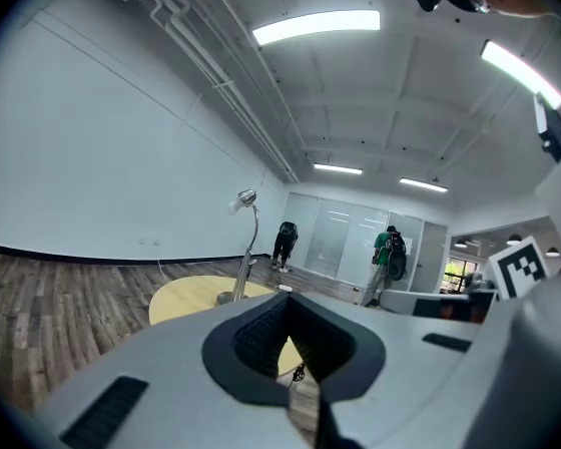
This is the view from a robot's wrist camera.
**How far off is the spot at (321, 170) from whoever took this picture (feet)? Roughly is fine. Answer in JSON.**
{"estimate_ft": 16}

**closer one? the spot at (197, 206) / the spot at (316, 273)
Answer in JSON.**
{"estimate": "spot at (197, 206)"}

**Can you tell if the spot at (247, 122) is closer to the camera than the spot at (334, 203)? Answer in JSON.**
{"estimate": true}

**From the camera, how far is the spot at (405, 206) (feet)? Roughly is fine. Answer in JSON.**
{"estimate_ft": 12}

